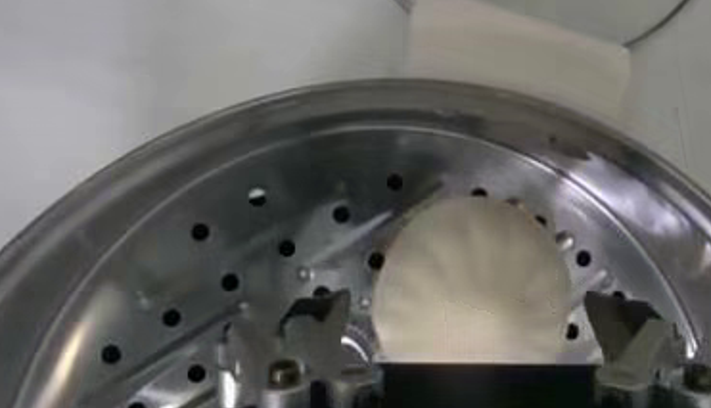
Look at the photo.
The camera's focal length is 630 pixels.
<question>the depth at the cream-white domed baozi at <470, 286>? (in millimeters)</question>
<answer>I'd estimate 232 mm.</answer>
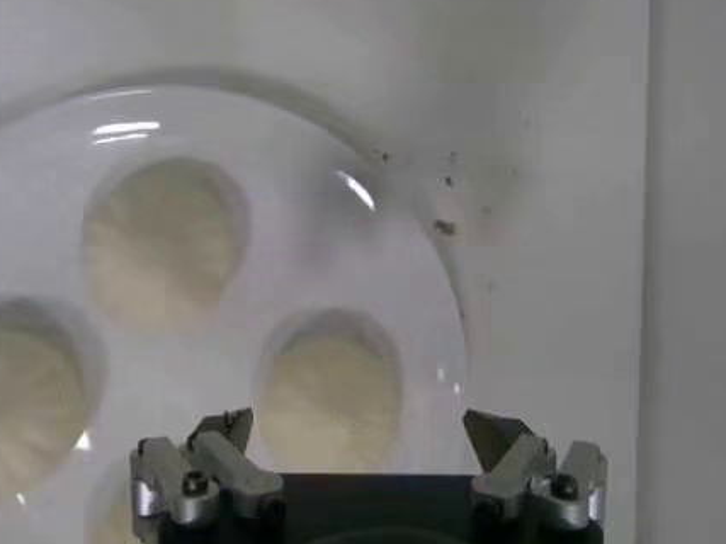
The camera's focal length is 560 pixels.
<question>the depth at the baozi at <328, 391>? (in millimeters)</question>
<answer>I'd estimate 325 mm.</answer>
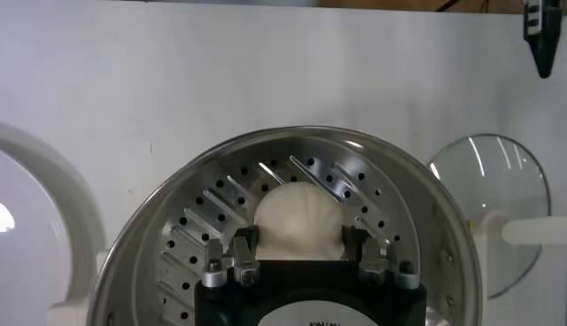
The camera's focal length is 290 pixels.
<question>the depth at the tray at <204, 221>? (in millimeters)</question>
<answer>I'd estimate 263 mm.</answer>
